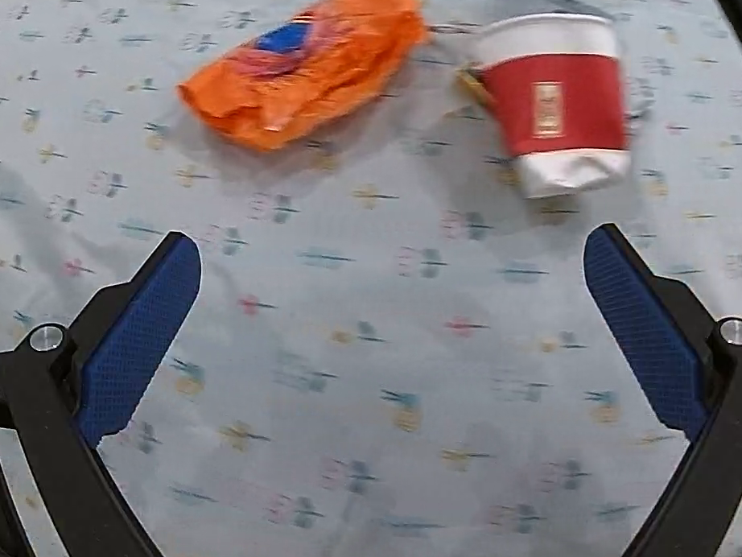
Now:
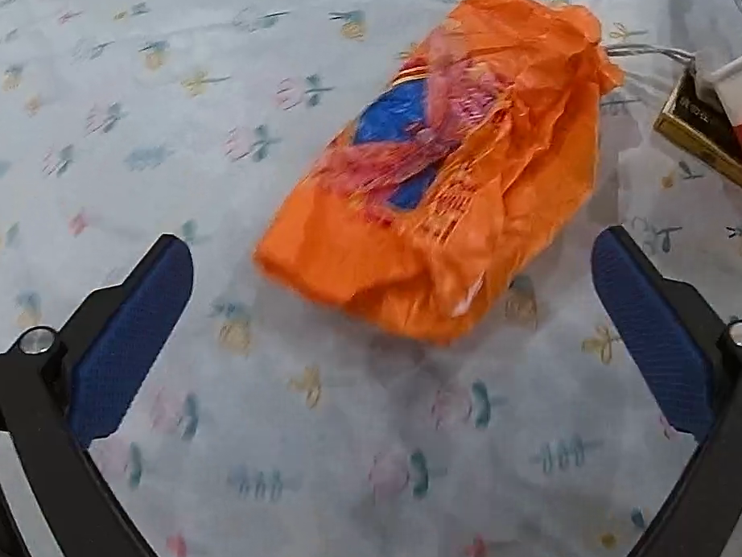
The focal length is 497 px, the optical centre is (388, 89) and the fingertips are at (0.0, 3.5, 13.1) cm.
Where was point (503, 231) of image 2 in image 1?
[315, 101]
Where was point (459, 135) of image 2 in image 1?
[315, 54]
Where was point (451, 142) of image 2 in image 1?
[310, 58]
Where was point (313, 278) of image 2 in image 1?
[205, 103]
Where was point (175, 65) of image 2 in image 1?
out of view
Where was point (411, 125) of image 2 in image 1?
[292, 46]
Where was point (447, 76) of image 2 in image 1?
[323, 24]
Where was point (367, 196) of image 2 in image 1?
[252, 78]
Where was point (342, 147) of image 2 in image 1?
[246, 49]
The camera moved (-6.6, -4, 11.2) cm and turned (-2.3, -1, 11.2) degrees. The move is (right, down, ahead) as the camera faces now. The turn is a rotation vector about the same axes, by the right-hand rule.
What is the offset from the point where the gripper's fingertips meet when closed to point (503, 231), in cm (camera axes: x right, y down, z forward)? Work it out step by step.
Match in image 1: (315, 101)
Lens distortion: small
Without the rotation = (315, 101) rotated by (2.3, 1, -11.2) degrees = (326, 94)
Disparity in x = 326 − 503 = -177 px
Pixels from centre = 326 − 388 = -62 px
Depth = (focal length × move right − pixels from centre × move ahead) ÷ disparity = (497 × (-6.6) − (-62) × 11.2) ÷ (-177) = (-3280.2 − (-694.4)) ÷ (-177) = -2585.8 ÷ (-177) = 14.6 cm
Right of the camera ≈ 3.6 cm
Down from the camera ≈ 4.4 cm
Offset = (right, down, depth) − fingertips = (3.6, 4.4, 14.6) − (0.0, 3.5, 13.1) = (3.6, 0.9, 1.5) cm
Between the fingers? maybe
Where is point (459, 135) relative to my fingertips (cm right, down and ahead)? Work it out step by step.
Match in image 1: (315, 54)
Lens distortion: small
Without the rotation = (315, 54) rotated by (2.3, 1, -11.2) degrees = (316, 48)
Disparity in x = 316 − 459 = -143 px
Pixels from centre = 316 − 388 = -72 px
Depth = (focal length × move right − pixels from centre × move ahead) ÷ disparity = (497 × (-6.6) − (-72) × 11.2) ÷ (-143) = (-3280.2 − (-806.4)) ÷ (-143) = -2473.8 ÷ (-143) = 17.3 cm
Right of the camera = (x − centre x) × depth ÷ focal length = (459 − 388) × 17.3 ÷ 497 = 2.5 cm
Down from the camera = (y − centre y) × depth ÷ focal length = (135 − 89) × 17.3 ÷ 497 = 1.6 cm
Offset = (right, down, depth) − fingertips = (2.5, 1.6, 17.3) − (0.0, 3.5, 13.1) = (2.5, -1.9, 4.2) cm
Between the fingers? no
